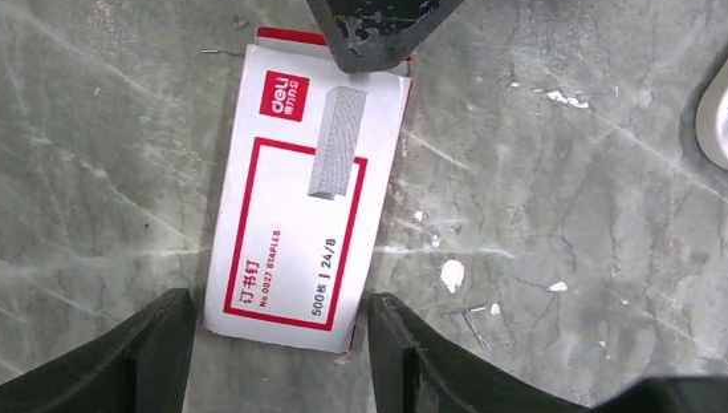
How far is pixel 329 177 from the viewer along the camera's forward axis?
13.5 centimetres

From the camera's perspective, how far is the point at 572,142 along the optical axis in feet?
0.502

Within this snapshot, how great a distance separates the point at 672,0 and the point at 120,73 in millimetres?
137

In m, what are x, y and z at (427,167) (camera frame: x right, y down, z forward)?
(0.016, -0.010, 0.150)

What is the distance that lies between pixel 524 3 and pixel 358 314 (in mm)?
88

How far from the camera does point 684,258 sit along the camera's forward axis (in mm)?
161

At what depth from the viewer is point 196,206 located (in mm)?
145

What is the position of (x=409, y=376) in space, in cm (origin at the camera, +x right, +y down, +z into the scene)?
(0.7, 2.7, 9.3)

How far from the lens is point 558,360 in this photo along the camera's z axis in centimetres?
16.2

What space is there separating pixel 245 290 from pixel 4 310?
2.71 inches

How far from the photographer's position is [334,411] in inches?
6.21

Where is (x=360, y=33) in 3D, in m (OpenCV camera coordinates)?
(-0.001, -0.033, 0.111)

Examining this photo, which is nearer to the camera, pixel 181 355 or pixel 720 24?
pixel 181 355

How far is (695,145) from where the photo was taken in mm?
157

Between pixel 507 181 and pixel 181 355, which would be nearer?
pixel 181 355

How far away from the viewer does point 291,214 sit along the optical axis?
13.5 centimetres

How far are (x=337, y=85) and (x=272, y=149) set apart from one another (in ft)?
0.068

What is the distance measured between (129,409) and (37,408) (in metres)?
0.024

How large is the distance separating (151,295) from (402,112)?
80 millimetres

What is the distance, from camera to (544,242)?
156 millimetres
